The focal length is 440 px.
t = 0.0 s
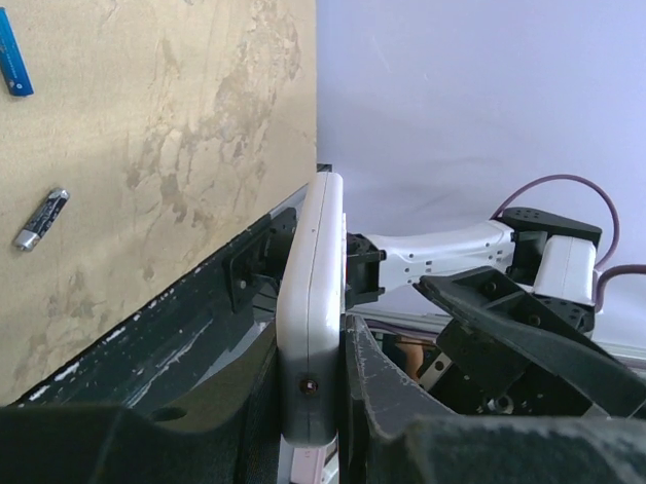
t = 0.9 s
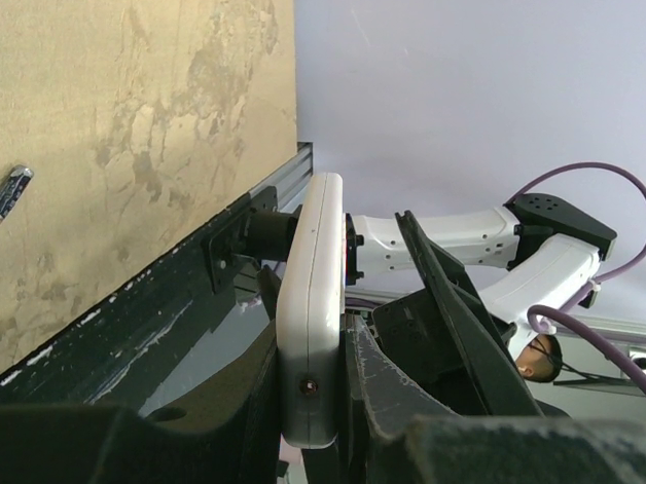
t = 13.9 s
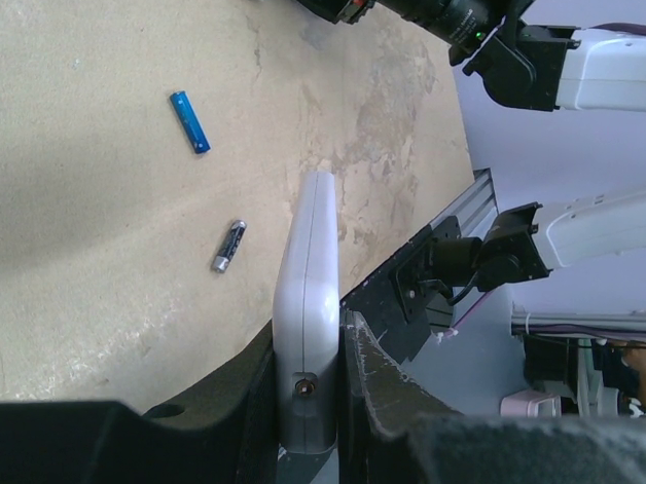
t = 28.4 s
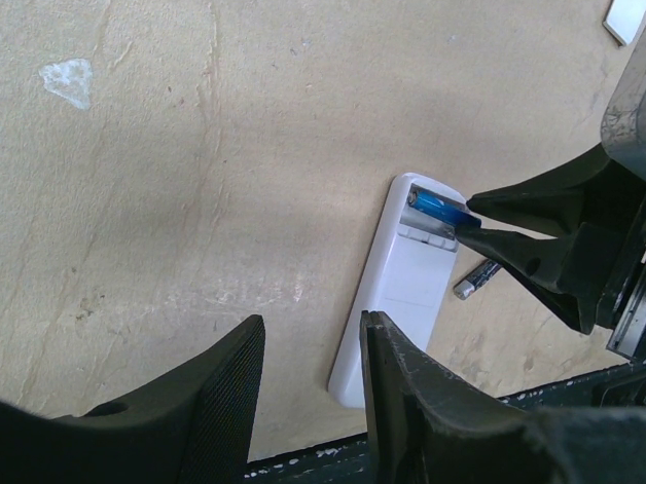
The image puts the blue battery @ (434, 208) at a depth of 24.0 cm.
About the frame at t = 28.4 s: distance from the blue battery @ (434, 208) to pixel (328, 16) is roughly 11.0 cm
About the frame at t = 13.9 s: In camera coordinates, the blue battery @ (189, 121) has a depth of 30.8 cm.
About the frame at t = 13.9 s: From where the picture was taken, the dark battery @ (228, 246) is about 32.7 cm away.
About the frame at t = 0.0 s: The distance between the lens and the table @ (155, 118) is 36.1 cm.
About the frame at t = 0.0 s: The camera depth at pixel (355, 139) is 78.5 cm.
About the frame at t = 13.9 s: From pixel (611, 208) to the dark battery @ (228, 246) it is 34.3 cm.
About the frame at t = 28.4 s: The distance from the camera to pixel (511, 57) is 26.7 cm.
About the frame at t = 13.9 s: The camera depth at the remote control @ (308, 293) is 10.7 cm.
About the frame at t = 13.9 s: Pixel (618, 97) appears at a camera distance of 34.6 cm.
